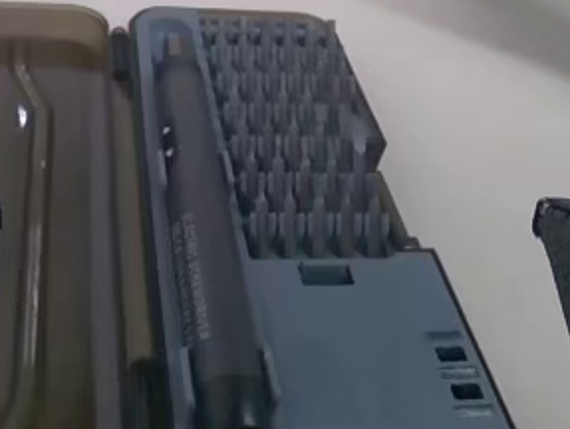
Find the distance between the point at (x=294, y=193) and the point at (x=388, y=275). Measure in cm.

3.5 cm

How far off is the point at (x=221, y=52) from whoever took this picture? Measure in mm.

269 mm

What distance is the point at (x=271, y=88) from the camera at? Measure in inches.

10.2 in

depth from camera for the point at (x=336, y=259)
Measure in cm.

21.5 cm

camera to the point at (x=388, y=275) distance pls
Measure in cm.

21.3 cm

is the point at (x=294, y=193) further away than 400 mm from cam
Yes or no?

no

